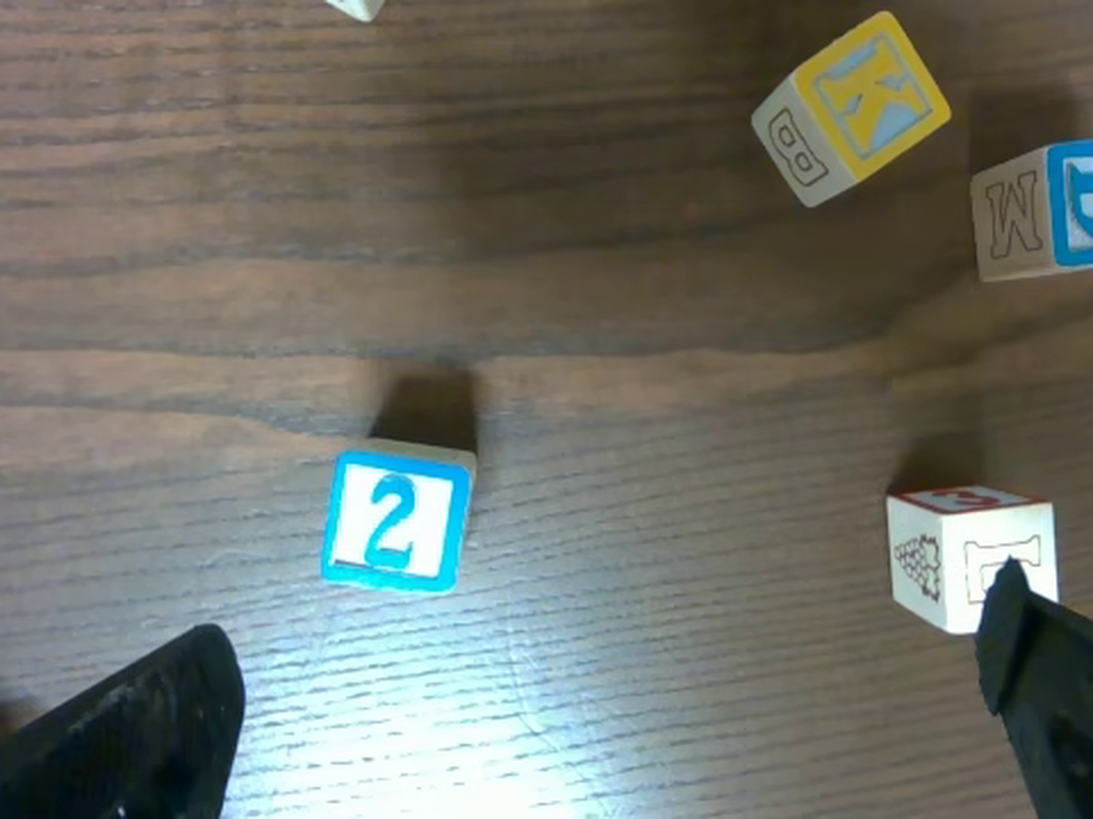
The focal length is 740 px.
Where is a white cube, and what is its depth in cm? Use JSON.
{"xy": [401, 481], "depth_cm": 16.3}
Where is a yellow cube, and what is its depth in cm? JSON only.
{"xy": [857, 105], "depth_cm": 17.1}
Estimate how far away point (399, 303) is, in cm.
19.1
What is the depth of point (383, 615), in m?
0.19
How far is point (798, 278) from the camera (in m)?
0.20
